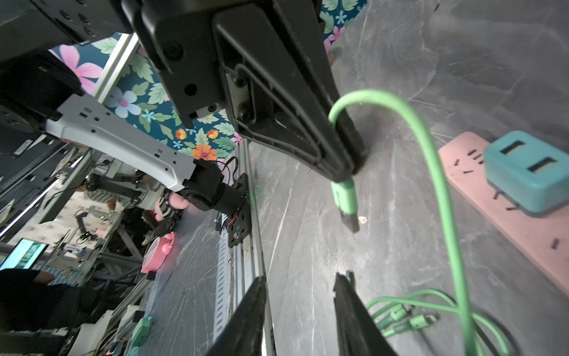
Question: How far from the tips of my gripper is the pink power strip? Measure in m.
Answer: Around 0.174 m, I'd say.

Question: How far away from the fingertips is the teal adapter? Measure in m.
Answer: It measures 0.157 m.

